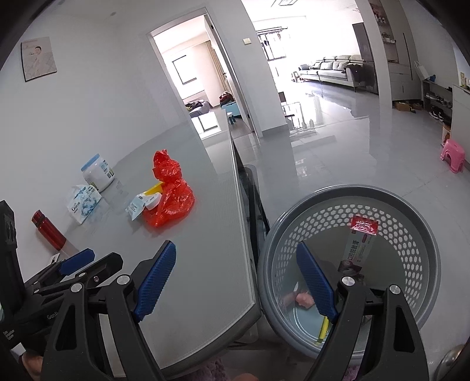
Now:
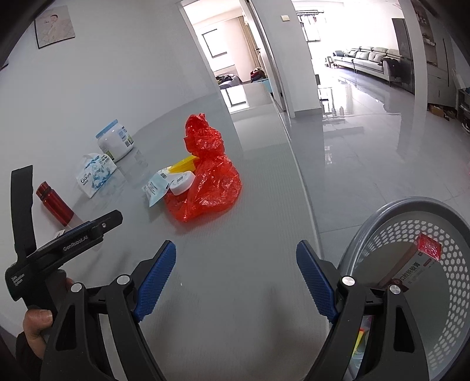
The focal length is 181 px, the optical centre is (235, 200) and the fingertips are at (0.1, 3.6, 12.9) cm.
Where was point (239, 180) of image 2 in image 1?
[192, 195]
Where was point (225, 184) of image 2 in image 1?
[183, 199]
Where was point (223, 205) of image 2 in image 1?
[182, 213]
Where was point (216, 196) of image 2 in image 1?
[176, 207]
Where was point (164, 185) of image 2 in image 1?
[141, 204]
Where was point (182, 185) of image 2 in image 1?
[153, 202]
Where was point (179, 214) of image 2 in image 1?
[152, 222]
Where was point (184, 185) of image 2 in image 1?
[154, 202]
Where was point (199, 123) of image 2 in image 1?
[162, 157]
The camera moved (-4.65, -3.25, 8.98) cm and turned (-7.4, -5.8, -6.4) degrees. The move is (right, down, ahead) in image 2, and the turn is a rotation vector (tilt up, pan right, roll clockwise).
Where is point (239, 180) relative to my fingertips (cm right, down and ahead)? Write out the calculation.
In image 1: (192, 195)
Lens distortion: small
Corrected for the turn = (192, 195) rotated by (7.4, 5.8, 6.4) degrees = (213, 168)
Disparity in x = 213 - 239 = -26 px
Pixels from centre = 213 - 235 = -22 px
Depth = (focal length * move right - pixels from centre * move ahead) / disparity = (181 * (-4.65) - (-22) * 8.98) / (-26) = (-841.65 - (-197.56)) / (-26) = -644.09 / (-26) = 24.8 cm
Right of the camera ≈ 0.4 cm
Down from the camera ≈ -2.7 cm
From the fingertips = (right, down, depth) - fingertips = (0.4, -2.7, 24.8) - (0.1, 3.6, 12.9) = (0.3, -6.3, 11.9) cm
Between the fingers? no
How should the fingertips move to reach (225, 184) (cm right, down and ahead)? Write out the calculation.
In image 1: (183, 199)
Lens distortion: too large to triangulate
Depth ≈ 23.3 cm
Right of the camera = (x - centre x) * depth / focal length = (225 - 235) * 23.3 / 181 = -1.3 cm
Down from the camera = (y - centre y) * depth / focal length = (184 - 200) * 23.3 / 181 = -2.1 cm
From the fingertips = (right, down, depth) - fingertips = (-1.3, -2.1, 23.3) - (0.1, 3.6, 12.9) = (-1.4, -5.7, 10.4) cm
Between the fingers? no
